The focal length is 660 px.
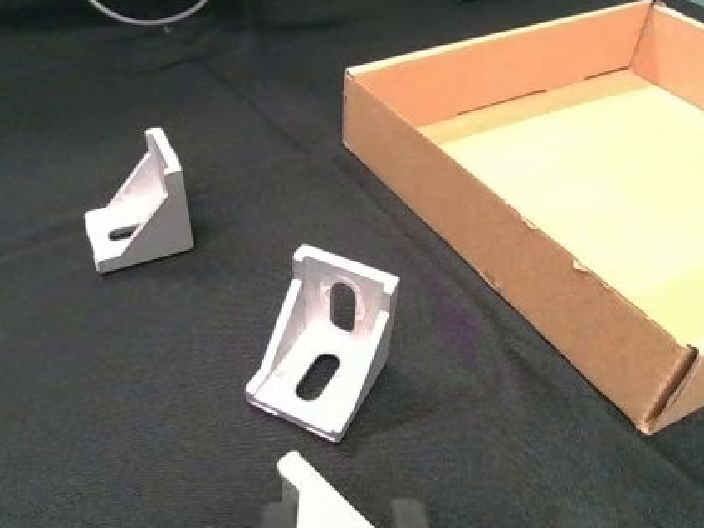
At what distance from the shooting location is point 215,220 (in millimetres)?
288

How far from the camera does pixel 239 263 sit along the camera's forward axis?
268 millimetres

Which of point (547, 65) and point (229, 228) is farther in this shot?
point (547, 65)

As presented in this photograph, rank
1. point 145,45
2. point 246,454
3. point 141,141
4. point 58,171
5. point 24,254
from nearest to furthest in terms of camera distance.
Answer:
point 246,454 < point 24,254 < point 58,171 < point 141,141 < point 145,45

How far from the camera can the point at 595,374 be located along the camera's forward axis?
0.228 metres

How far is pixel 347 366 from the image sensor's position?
0.223 meters

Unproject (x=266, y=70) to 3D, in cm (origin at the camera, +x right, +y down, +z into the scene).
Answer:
(-5.2, -11.6, 39.7)

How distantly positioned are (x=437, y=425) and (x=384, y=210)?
11.5 centimetres

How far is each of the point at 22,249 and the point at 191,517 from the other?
0.148 m

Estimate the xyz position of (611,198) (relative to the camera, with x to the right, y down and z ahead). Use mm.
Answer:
(120, -30, 316)

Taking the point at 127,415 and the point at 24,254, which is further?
the point at 24,254

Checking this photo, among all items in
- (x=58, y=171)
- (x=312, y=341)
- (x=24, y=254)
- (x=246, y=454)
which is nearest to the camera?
(x=246, y=454)

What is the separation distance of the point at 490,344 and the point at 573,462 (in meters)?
0.051

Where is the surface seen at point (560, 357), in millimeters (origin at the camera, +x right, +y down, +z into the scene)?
(74, 34, 240)

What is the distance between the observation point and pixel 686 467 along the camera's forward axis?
0.210m

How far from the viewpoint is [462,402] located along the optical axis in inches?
8.77

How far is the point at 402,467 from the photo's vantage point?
0.667 feet

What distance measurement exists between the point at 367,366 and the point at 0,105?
0.909ft

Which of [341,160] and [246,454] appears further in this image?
[341,160]

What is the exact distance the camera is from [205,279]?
26.0cm

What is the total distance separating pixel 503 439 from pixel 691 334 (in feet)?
0.297

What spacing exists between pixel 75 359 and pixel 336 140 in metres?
0.177

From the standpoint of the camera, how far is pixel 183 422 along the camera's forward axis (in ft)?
0.687
